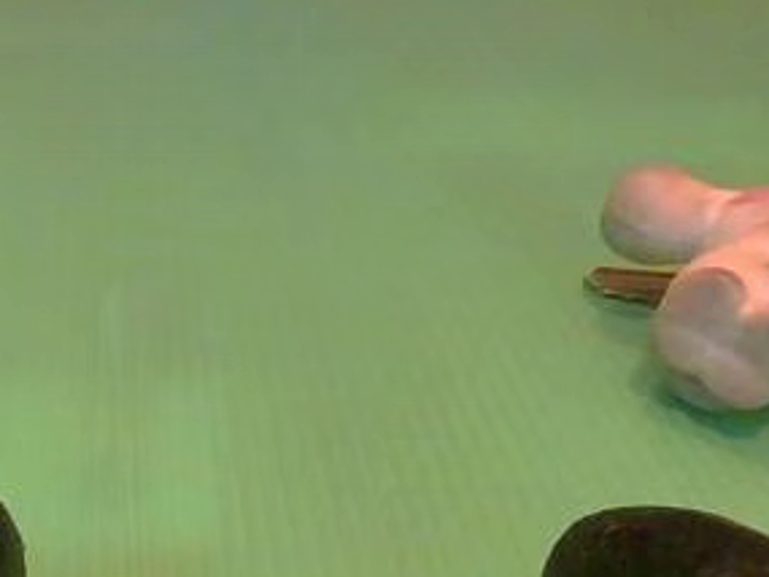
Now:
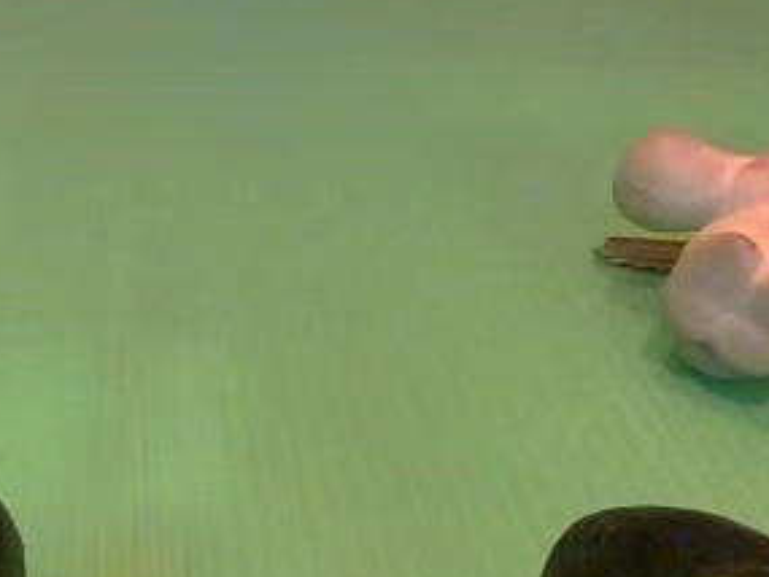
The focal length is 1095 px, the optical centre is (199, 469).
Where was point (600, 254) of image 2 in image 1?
[589, 285]
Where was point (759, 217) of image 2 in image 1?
[744, 252]
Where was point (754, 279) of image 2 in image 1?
[740, 313]
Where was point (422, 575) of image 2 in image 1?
out of view
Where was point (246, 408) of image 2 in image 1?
[237, 442]
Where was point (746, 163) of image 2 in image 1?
[731, 198]
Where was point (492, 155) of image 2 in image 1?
[481, 185]
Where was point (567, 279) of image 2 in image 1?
[556, 310]
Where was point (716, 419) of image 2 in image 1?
[704, 451]
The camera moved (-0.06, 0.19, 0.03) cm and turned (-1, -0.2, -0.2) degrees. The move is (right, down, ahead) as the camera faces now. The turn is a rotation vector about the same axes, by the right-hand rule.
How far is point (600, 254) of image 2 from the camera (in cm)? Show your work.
In image 1: (589, 285)
Lens distortion: small
Corrected for the turn = (589, 285) rotated by (1, 0.2, 0.2) degrees = (595, 266)
Shift in y = 266 − 254 = 12 px
Pixels from centre = 266 − 469 = -203 px
Depth = (focal length × move down − pixels from centre × move ahead) / shift = (1095 × 0.19 − (-203) × 0.03) / 12 = (208.05 − (-6.09)) / 12 = 214.14 / 12 = 17.8 cm
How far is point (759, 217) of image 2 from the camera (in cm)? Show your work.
In image 1: (744, 252)
Lens distortion: too large to triangulate
Depth by eye ≈ 14.0 cm
